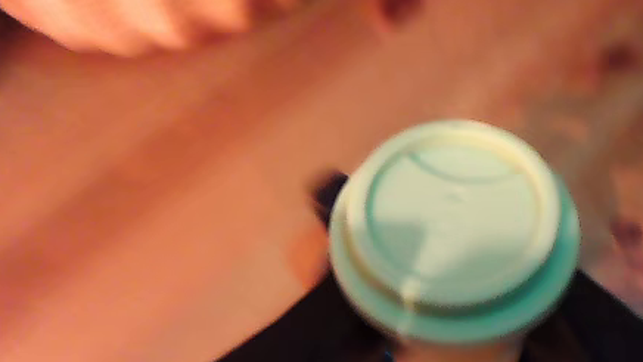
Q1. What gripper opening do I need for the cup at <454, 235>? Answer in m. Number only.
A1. 0.031

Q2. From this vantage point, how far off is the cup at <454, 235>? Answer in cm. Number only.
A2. 8.7

